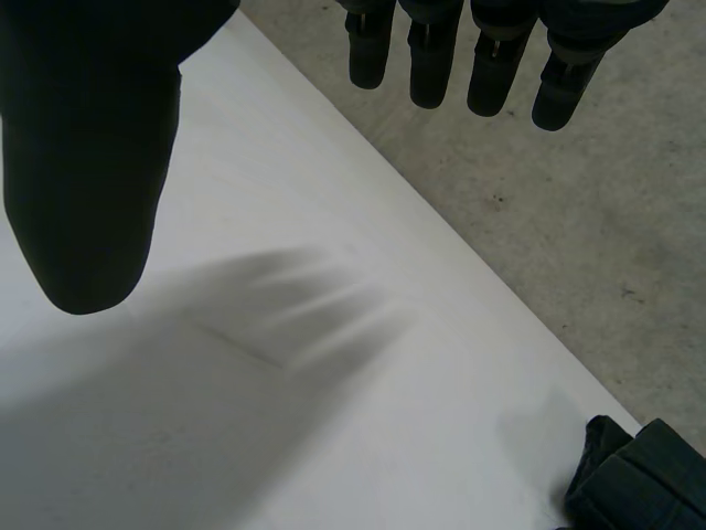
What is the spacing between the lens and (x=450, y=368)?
30.5 centimetres

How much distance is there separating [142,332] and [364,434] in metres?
0.107

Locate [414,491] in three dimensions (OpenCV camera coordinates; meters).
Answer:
(0.029, 0.104, 0.195)

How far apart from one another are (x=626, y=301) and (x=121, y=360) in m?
0.600

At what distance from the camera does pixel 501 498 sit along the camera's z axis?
0.774 ft

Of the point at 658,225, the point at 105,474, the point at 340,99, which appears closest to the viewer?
the point at 105,474

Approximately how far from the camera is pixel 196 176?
26.3cm

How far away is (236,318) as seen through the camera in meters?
0.199

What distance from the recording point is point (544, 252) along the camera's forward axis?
1.959 feet

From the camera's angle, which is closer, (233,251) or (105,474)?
(105,474)

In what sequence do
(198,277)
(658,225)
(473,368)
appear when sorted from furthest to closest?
(658,225) > (473,368) > (198,277)

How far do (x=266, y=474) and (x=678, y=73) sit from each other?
2.042 ft

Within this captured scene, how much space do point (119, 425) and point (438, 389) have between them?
0.192m

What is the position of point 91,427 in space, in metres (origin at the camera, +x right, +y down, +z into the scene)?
(-0.077, 0.050, 0.128)

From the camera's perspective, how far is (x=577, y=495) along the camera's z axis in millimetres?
244

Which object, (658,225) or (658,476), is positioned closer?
(658,476)

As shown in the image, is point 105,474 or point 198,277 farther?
point 198,277

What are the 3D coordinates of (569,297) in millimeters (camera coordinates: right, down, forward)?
(301, 49, 590)

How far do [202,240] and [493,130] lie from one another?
50.6cm

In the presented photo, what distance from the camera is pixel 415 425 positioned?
0.232m

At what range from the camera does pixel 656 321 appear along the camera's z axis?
0.547m

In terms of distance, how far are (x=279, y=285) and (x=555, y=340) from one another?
0.479 metres

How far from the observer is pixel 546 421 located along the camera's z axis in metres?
0.352
